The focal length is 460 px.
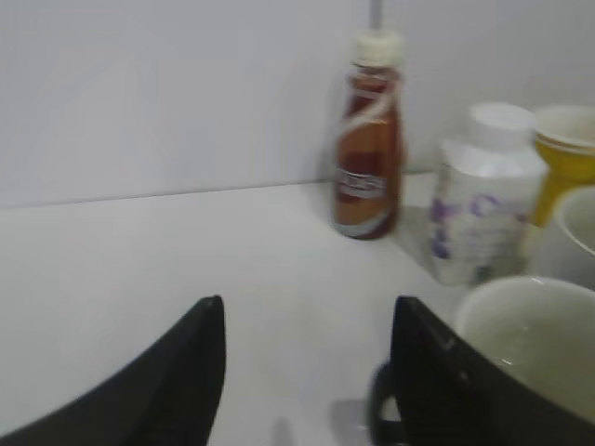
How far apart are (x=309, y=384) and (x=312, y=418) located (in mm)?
21

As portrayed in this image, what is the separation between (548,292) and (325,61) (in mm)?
253

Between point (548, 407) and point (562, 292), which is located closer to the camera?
point (548, 407)

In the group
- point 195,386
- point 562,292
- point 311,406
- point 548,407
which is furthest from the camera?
point 311,406

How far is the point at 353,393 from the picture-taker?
259 mm

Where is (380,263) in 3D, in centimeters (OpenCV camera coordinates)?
(6.3, 4.2, 34.8)

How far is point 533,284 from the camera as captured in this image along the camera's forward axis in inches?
8.32

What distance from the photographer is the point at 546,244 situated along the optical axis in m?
0.256

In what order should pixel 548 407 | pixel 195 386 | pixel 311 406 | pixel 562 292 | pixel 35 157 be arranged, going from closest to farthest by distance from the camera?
1. pixel 548 407
2. pixel 195 386
3. pixel 562 292
4. pixel 311 406
5. pixel 35 157

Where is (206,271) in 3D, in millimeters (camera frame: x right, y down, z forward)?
(-70, 49, 351)

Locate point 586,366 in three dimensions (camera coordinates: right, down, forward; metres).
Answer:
(0.132, 0.073, 0.211)

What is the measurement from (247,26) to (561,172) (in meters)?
0.261

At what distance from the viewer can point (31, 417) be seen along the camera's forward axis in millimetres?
256

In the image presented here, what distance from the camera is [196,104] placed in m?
0.392

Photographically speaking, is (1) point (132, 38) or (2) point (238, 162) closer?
(1) point (132, 38)

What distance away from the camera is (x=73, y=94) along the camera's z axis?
1.225 feet

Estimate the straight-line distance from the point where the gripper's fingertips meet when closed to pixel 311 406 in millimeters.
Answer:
154

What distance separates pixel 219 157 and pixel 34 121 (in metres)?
0.154

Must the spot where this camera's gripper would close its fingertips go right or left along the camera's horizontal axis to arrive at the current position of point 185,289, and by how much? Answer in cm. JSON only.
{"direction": "left", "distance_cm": 8.4}

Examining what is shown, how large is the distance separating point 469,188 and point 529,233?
0.071 meters

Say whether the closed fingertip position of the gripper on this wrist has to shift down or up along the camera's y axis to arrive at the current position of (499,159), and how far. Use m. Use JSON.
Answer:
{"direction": "up", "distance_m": 0.061}

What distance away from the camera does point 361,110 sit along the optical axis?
12.76 inches

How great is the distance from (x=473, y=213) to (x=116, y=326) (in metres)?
0.246

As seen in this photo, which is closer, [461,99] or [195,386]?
[195,386]

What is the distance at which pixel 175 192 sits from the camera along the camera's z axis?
44.4cm

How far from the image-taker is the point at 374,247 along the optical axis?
365 millimetres

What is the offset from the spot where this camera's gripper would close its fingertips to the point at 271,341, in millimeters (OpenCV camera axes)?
(-19, 54, 172)
